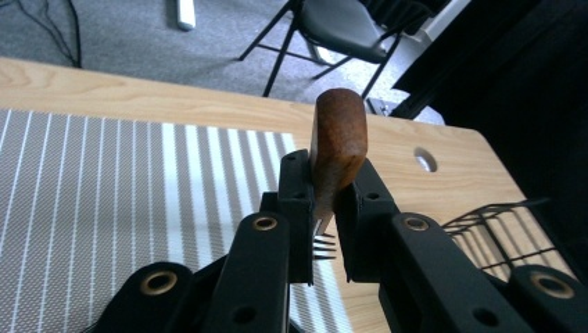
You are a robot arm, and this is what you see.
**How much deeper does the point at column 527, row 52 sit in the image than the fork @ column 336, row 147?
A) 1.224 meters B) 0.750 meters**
A) 1.224 meters

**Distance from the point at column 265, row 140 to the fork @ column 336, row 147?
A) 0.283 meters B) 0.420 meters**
A) 0.283 meters

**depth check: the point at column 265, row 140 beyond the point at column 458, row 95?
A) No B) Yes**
A) No

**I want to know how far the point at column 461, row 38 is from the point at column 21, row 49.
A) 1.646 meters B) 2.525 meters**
A) 1.646 meters

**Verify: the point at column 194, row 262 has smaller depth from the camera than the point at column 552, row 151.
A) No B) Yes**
B) Yes

